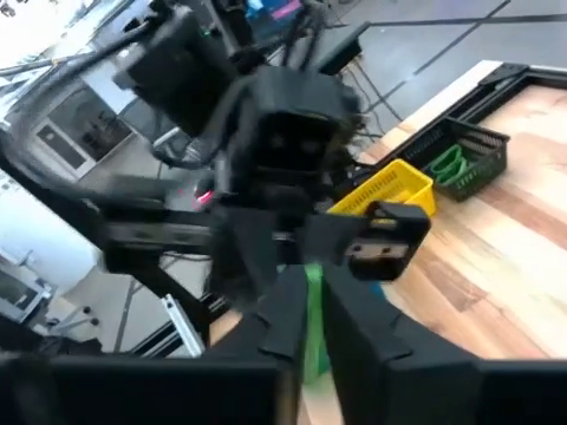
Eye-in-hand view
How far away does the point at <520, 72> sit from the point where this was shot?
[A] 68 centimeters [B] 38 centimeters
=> [A]
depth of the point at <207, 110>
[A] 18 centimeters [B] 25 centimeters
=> [B]
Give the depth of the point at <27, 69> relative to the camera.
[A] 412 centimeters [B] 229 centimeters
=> [A]
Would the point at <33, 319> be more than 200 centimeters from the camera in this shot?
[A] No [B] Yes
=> [B]
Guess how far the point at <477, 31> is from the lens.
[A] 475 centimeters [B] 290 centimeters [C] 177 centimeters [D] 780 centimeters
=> [B]
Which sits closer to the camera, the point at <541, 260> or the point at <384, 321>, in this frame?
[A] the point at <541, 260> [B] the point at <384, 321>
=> [B]
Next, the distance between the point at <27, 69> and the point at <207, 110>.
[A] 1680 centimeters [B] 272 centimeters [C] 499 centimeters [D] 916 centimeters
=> [C]
